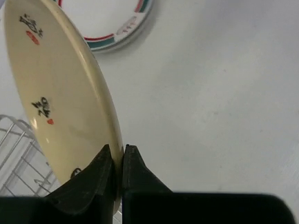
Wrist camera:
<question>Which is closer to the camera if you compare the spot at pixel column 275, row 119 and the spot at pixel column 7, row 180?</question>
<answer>The spot at pixel column 275, row 119.</answer>
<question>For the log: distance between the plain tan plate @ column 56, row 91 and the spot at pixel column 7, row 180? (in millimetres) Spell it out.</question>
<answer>Three hundred sixty-two millimetres.</answer>
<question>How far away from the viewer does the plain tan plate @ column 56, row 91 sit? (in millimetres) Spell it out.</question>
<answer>One hundred ninety-one millimetres.</answer>
